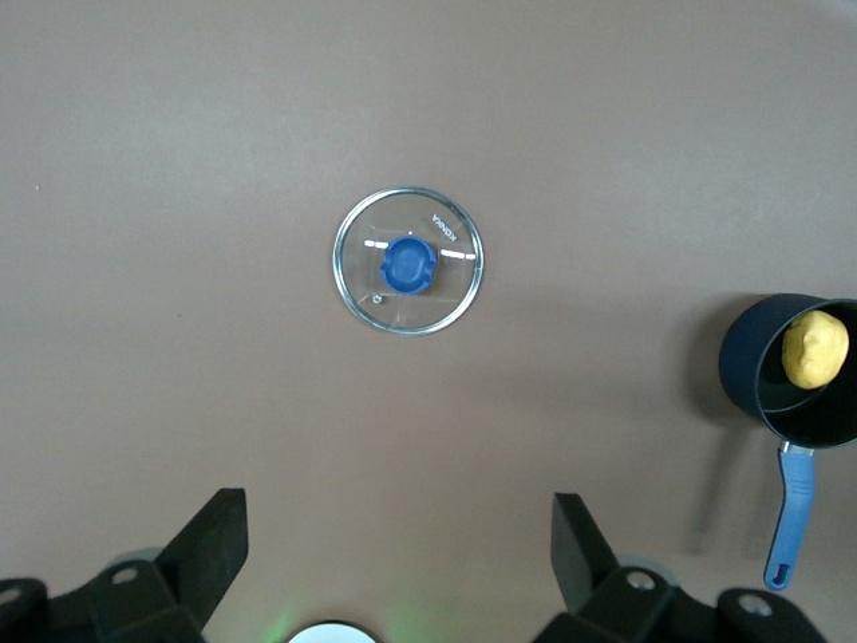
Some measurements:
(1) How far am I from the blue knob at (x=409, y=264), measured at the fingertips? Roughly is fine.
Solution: roughly 16 inches
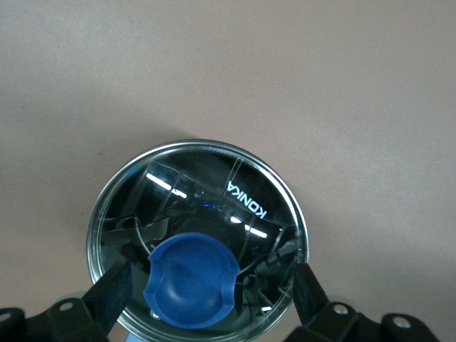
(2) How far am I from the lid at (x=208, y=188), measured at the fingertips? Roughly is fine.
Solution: roughly 3 inches
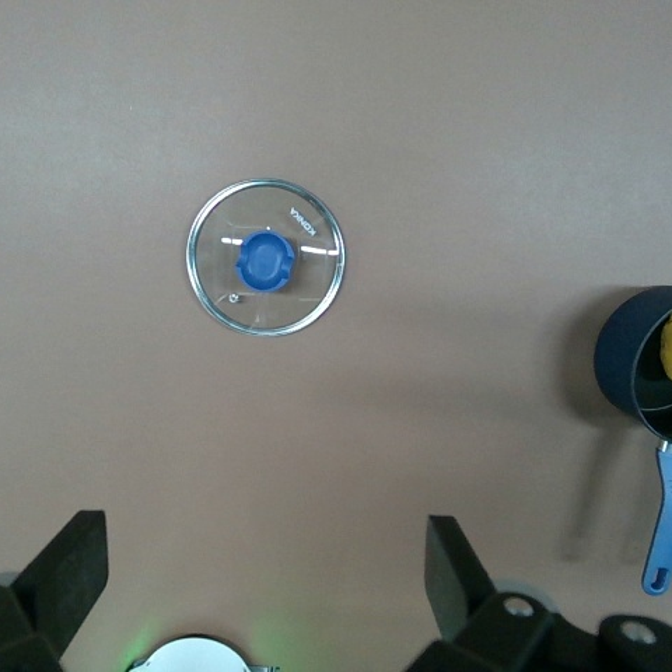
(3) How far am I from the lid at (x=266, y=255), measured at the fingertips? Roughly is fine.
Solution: roughly 16 inches
